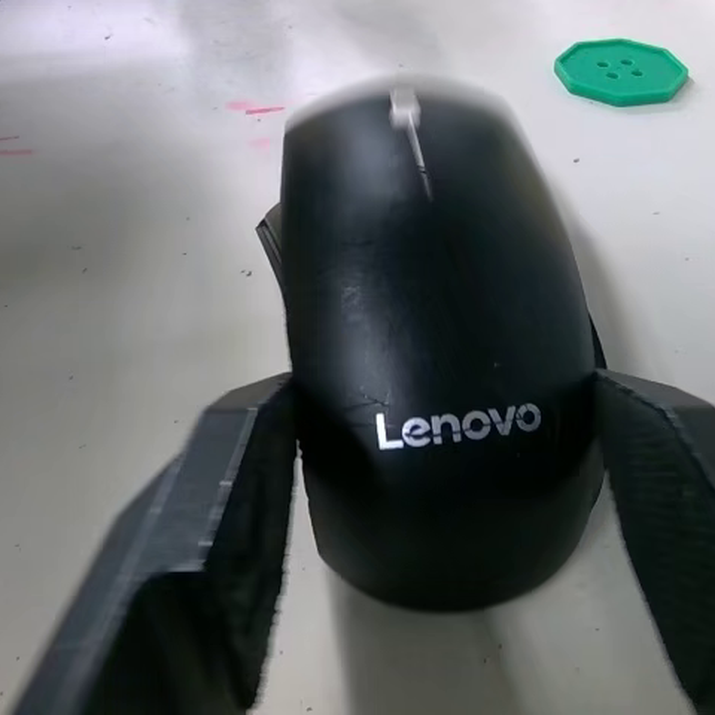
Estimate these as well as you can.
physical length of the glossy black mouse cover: 9.5cm.
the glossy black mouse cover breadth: 5.2cm.
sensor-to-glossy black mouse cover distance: 9.1cm.
